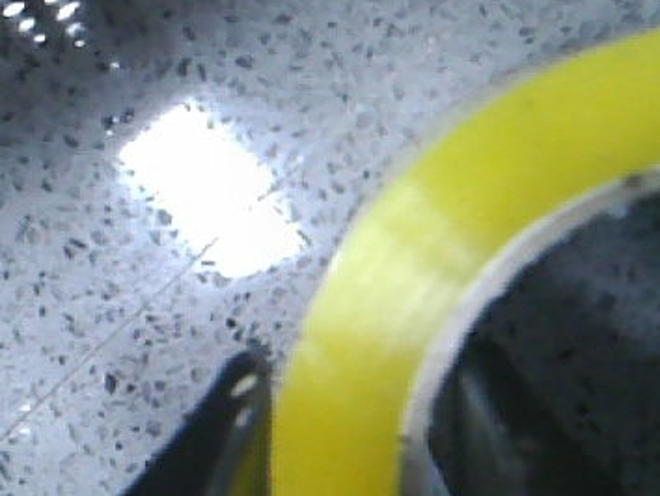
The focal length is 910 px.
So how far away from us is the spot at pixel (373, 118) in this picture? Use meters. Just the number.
0.154

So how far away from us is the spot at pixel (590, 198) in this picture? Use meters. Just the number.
0.101

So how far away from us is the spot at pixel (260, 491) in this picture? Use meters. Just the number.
0.107

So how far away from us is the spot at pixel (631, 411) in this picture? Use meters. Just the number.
0.156

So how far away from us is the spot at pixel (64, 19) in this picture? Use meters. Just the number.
0.158

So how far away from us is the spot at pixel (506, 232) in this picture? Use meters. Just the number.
0.102

